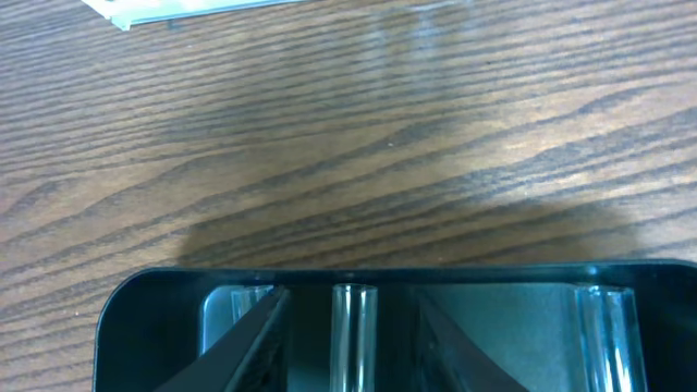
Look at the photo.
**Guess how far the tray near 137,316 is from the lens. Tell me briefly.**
116 millimetres or so.

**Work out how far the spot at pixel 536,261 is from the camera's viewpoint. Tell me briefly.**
That's 133 millimetres.

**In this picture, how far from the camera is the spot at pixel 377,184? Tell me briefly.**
It's roughly 148 millimetres from the lens.

